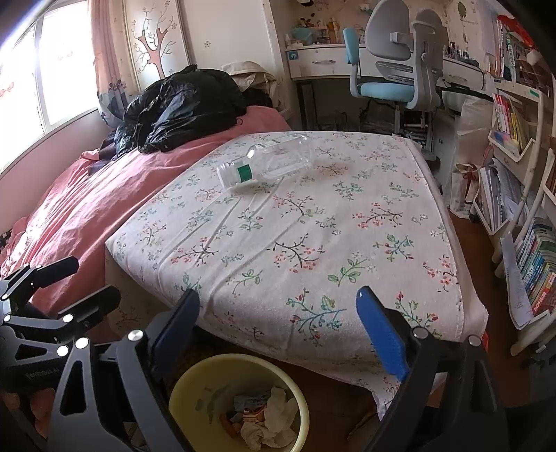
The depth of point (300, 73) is 987 millimetres.
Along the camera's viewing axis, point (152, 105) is 660 millimetres out.
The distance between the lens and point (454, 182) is 708 millimetres.
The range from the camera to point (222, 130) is 600 millimetres.
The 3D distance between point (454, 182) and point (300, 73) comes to 1007 millimetres.
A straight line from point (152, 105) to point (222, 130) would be 414 millimetres long.
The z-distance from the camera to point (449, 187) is 764 millimetres.
